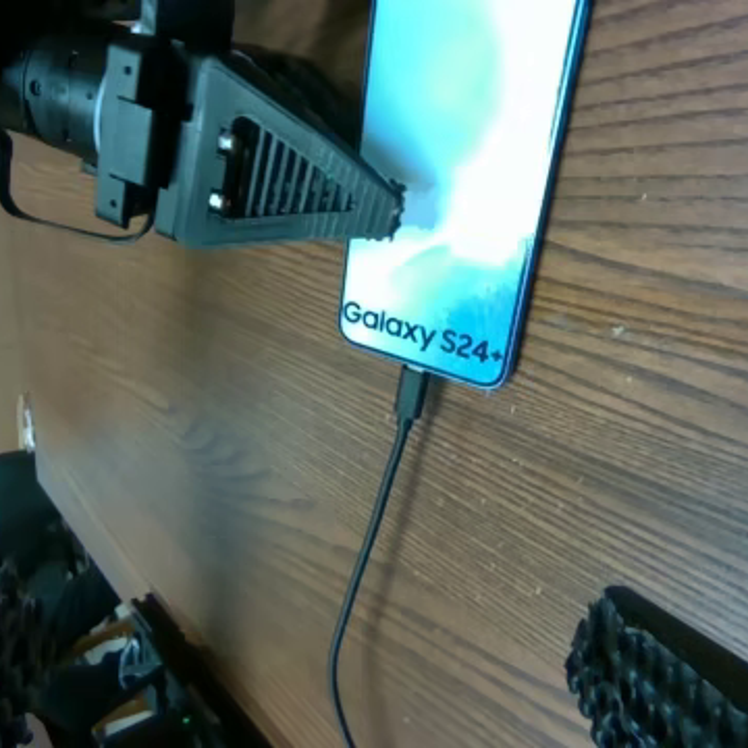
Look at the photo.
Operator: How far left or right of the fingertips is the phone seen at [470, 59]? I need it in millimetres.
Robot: It comes to 49 millimetres to the right.
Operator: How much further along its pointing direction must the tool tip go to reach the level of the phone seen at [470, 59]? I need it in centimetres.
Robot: Approx. 18.8 centimetres.
